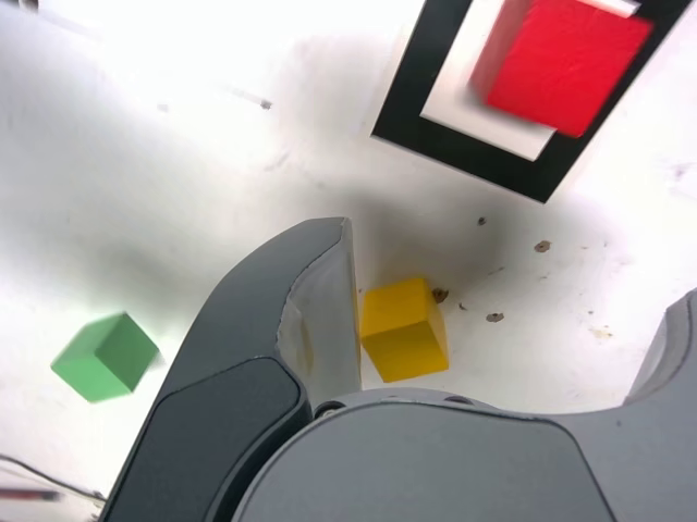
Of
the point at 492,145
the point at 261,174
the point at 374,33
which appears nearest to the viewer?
the point at 374,33

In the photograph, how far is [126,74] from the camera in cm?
20.2

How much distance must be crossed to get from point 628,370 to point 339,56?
0.883ft

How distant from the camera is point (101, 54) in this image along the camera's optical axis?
19.8 cm

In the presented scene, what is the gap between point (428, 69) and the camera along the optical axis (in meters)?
0.189

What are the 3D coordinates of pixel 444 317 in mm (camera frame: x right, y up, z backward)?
(63, -35, -270)

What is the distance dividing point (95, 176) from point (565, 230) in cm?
26.0

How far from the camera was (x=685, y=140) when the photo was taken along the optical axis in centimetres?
19.6

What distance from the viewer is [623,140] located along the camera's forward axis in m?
0.198

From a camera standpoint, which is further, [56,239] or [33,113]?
[56,239]

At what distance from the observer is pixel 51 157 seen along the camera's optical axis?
0.759ft

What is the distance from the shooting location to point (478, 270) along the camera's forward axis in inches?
9.73

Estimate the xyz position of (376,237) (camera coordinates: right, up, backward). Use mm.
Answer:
(18, 14, -241)

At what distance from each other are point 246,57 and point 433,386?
24.3cm

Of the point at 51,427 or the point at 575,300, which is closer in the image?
the point at 575,300

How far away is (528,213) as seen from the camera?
22.4 cm

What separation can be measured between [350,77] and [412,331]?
0.426 ft

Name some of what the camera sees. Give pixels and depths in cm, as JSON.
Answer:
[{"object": "red cube", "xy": [566, 61], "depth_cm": 14.7}, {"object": "light green cube", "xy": [104, 356], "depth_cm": 26.8}, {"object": "yellow cube", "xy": [404, 330], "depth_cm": 22.7}]
